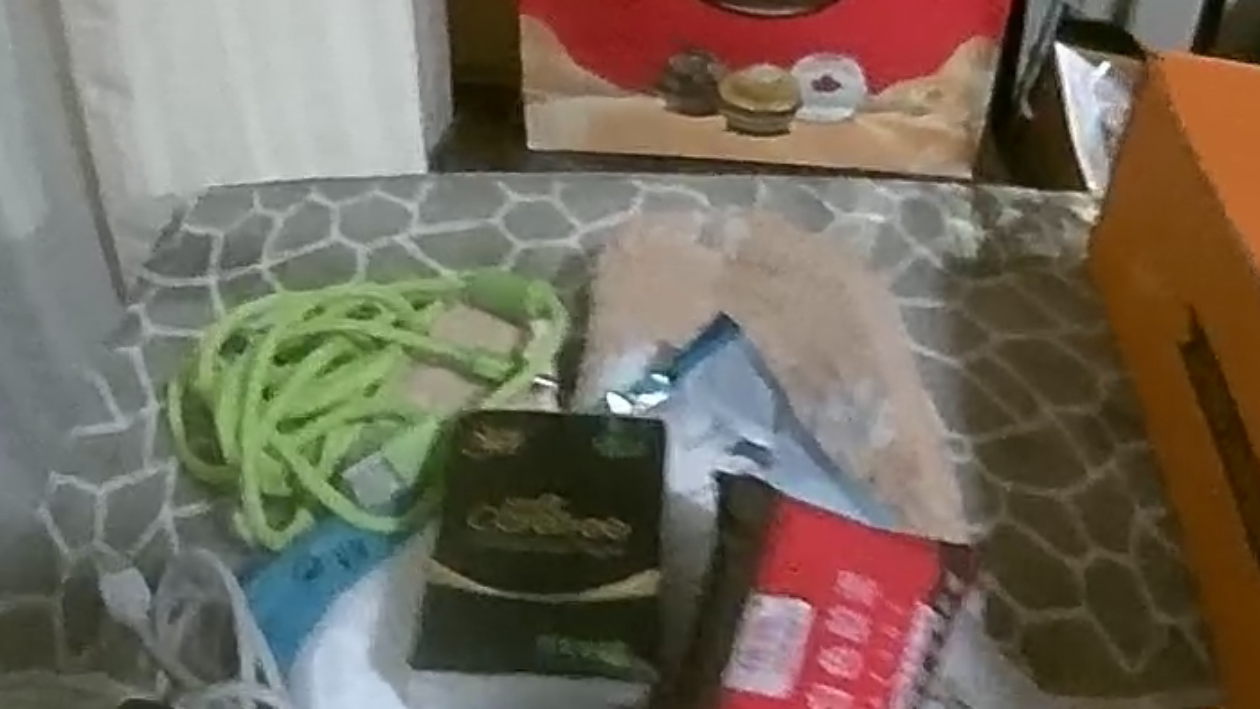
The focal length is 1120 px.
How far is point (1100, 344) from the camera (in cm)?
38.8
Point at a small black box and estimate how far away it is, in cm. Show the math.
Position in the image: (544, 556)
Opposite edges: (431, 560), (659, 575)
Apparent size = √((659 − 431)² + (575 − 560)²) = 228 px
Real size ≈ 5.1 cm
Depth = focal length × real size ÷ apparent size = 1120 × 5.1 ÷ 228 = 25.1 cm
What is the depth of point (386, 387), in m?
0.322
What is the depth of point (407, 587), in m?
0.268
